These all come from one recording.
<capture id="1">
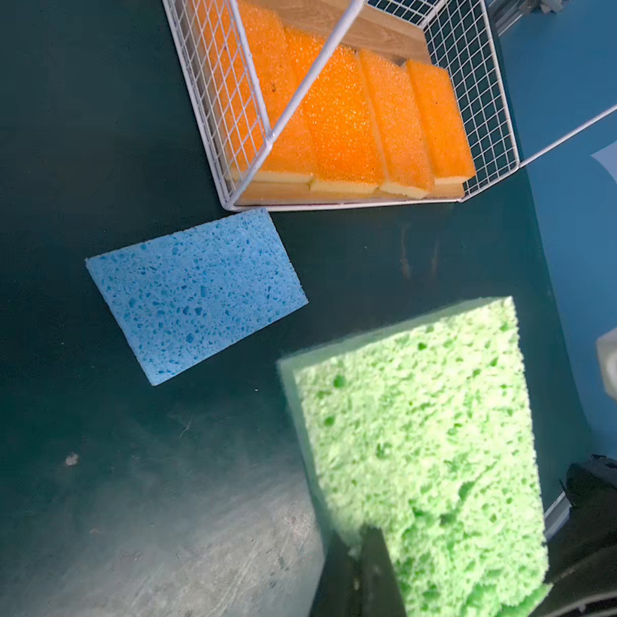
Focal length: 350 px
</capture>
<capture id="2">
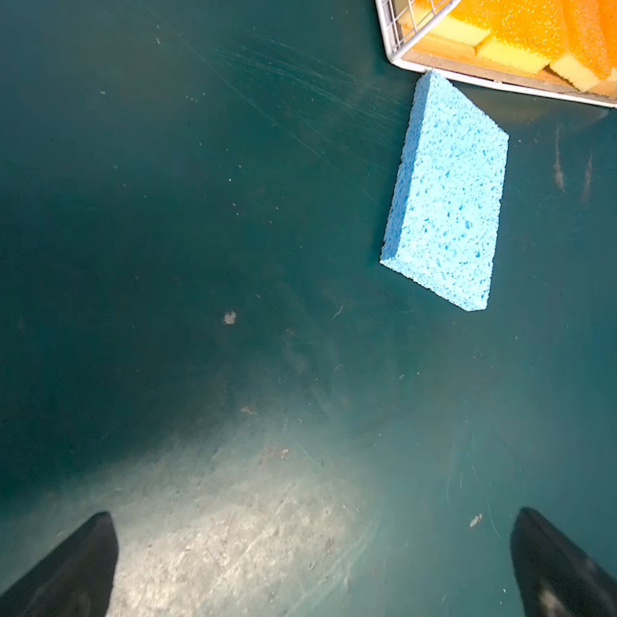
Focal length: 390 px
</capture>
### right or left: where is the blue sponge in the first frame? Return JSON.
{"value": "left"}

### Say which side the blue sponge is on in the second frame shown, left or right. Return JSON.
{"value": "right"}

